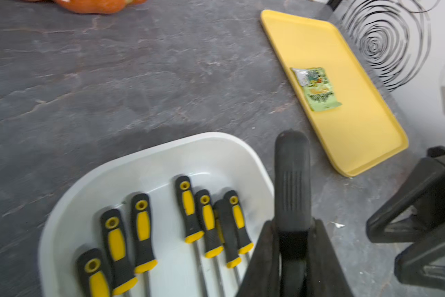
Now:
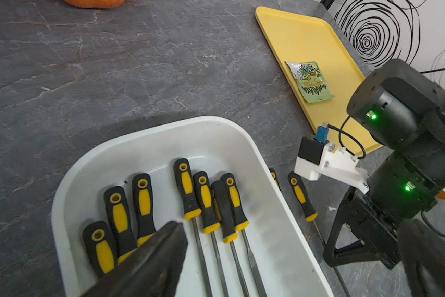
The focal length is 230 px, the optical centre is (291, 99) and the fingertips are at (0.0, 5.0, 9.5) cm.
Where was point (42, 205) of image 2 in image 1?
[33, 231]
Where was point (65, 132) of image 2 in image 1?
[60, 149]
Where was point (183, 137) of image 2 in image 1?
[184, 154]
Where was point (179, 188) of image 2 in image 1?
[180, 208]
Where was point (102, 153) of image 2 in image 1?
[97, 178]
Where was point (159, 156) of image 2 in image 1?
[160, 174]
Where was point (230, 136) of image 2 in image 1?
[233, 152]
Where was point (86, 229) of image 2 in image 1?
[79, 258]
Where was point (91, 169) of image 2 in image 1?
[85, 195]
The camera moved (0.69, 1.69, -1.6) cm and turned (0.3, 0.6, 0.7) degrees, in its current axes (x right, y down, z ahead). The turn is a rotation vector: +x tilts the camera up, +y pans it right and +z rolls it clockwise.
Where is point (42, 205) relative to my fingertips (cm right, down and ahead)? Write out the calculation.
In image 1: (33, 231)
Lens distortion: small
With the camera's turn undone = (33, 231) rotated by (-0.3, -0.6, -0.7) degrees = (28, 237)
Disparity in y = 237 − 205 = 32 px
Pixels from centre = 237 − 99 = 138 px
Depth = (focal length × move down − pixels from centre × move ahead) ÷ disparity = (230 × 1.69 − 138 × (-1.6)) ÷ 32 = (388.7 − (-220.8)) ÷ 32 = 609.5 ÷ 32 = 19.0 cm
Right of the camera ≈ -20.7 cm
Down from the camera ≈ 8.3 cm
From the fingertips = (right, down, depth) − fingertips = (-20.7, 8.3, 19.0) − (0.0, 5.0, 9.5) = (-20.7, 3.3, 9.5) cm
Would the fingertips close on that exact spot? no
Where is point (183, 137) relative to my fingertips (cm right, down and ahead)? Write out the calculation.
In image 1: (184, 154)
Lens distortion: small
With the camera's turn undone = (184, 154) rotated by (-0.3, -0.6, -0.7) degrees = (182, 157)
Disparity in y = 157 − 137 = 20 px
Pixels from centre = 157 − 99 = 58 px
Depth = (focal length × move down − pixels from centre × move ahead) ÷ disparity = (230 × 1.69 − 58 × (-1.6)) ÷ 20 = (388.7 − (-92.8)) ÷ 20 = 481.5 ÷ 20 = 24.1 cm
Right of the camera ≈ -11.3 cm
Down from the camera ≈ 3.7 cm
From the fingertips = (right, down, depth) − fingertips = (-11.3, 3.7, 24.1) − (0.0, 5.0, 9.5) = (-11.3, -1.3, 14.6) cm
Would the fingertips close on that exact spot? no
